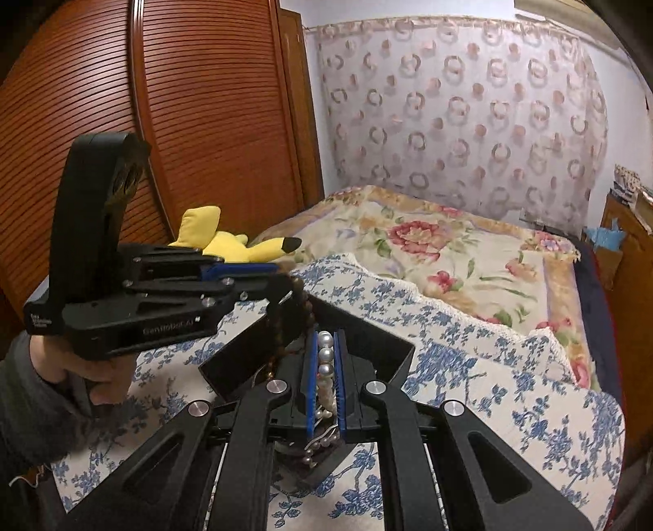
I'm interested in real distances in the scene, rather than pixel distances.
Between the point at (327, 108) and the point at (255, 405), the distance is 2304 mm.
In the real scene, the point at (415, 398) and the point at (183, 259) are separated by 221 mm, point to point.
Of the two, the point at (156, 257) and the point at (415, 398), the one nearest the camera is the point at (156, 257).
